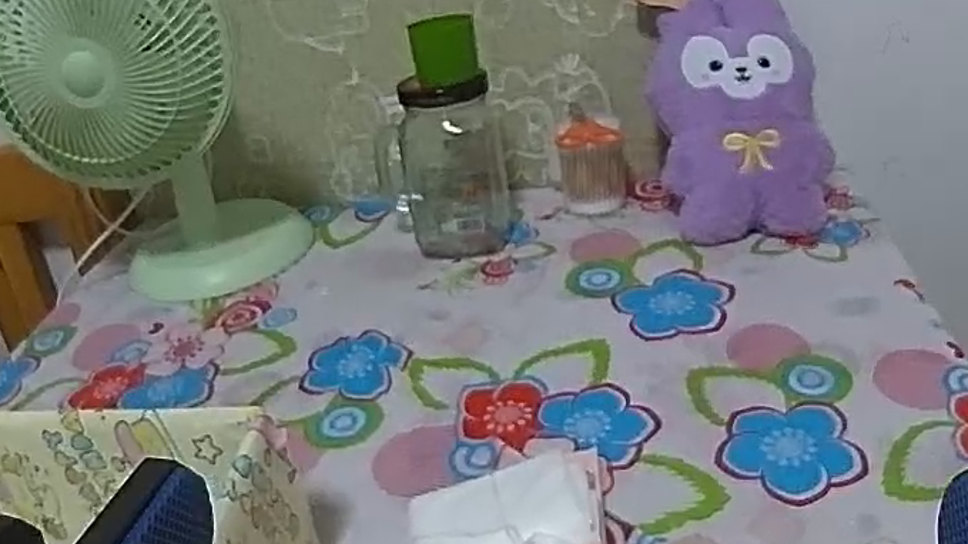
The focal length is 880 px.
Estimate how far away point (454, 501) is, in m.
0.396
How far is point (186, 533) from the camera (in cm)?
9.9
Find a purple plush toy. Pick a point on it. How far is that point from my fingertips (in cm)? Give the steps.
Where the fingertips would meet: at (579, 460), depth ≈ 12.9 cm
Purple plush toy: at (750, 158), depth ≈ 65.8 cm
Forward = object depth - fingertip depth = 65.8 - 12.9 = 52.9 cm
Right of the fingertips ≈ 13.4 cm
Down from the fingertips ≈ -8.2 cm
Distance = √(forward² + right² + down²) = √(52.9² + 13.4² + (-8.2)²) = 55.2 cm
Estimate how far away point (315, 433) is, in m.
0.497
